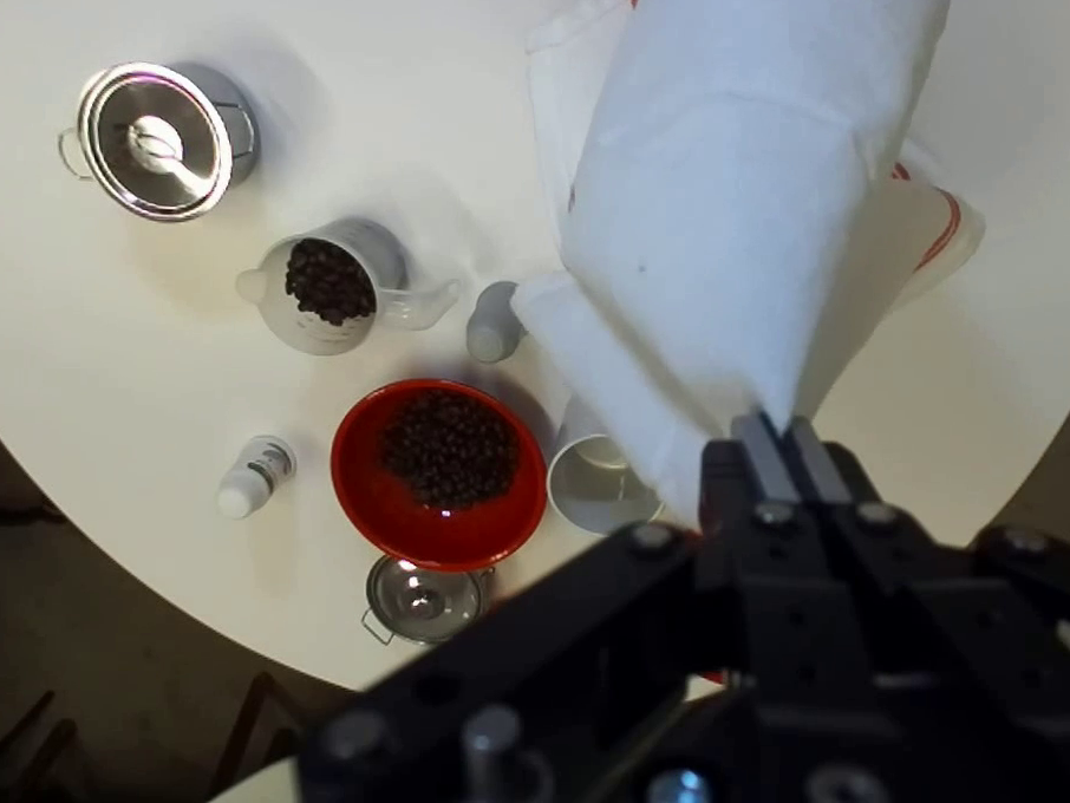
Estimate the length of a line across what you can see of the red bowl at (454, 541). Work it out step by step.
Actual size ≈ 14.3 cm
Edge pixels: (438, 380), (438, 569)
Apparent size = 569 - 380 = 189 px
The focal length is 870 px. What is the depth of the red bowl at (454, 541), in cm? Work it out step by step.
Depth = focal length × actual size / apparent size = 870 × 14.3 / 189 = 65.8 cm
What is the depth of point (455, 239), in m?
0.628
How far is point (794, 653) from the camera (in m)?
0.093
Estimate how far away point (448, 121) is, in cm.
59.4
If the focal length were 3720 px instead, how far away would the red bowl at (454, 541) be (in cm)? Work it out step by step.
Depth = focal length × actual size / apparent size = 3720 × 14.3 / 189 = 281.5 cm
